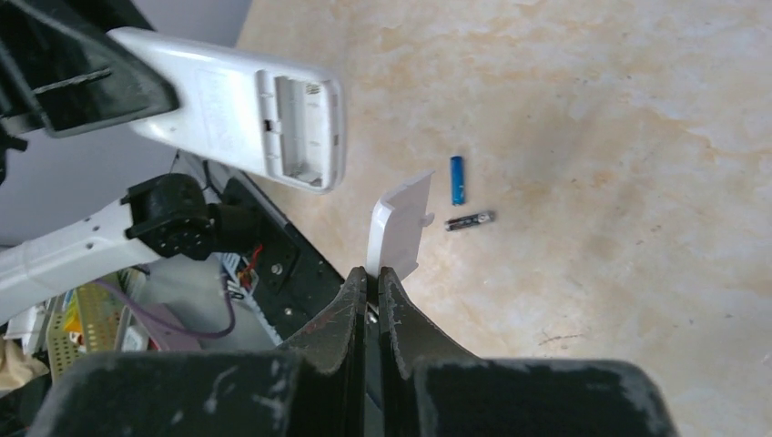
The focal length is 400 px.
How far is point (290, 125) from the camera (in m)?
0.164
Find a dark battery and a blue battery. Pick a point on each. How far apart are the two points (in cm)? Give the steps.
Dark battery: at (472, 220), depth ≈ 32.8 cm
Blue battery: at (457, 161), depth ≈ 34.4 cm
Gap in the image plane ≈ 5.3 cm
Depth gap = 34.4 - 32.8 = 1.6 cm
Total distance = √(gap in the image plane² + depth gap²) = √(5.3² + 1.6²) = 5.5 cm
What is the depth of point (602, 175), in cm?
27.7
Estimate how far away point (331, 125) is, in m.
0.156
